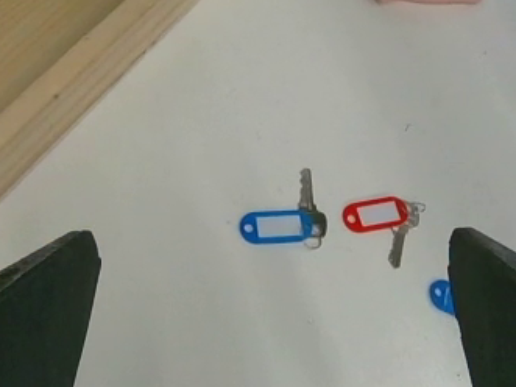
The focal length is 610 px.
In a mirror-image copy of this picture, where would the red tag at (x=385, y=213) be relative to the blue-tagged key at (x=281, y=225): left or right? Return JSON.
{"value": "left"}
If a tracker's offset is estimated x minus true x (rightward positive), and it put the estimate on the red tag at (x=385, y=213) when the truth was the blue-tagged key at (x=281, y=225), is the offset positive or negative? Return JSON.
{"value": "positive"}
